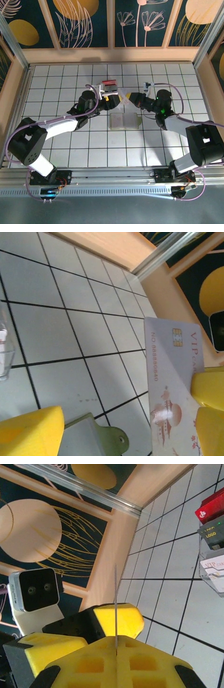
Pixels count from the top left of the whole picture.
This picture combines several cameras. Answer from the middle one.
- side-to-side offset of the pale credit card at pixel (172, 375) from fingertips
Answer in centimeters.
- 2.6 cm to the right
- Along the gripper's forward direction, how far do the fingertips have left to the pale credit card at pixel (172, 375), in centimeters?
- 2.5 cm
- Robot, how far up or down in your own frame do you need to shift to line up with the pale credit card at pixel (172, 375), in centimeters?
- 0.8 cm up
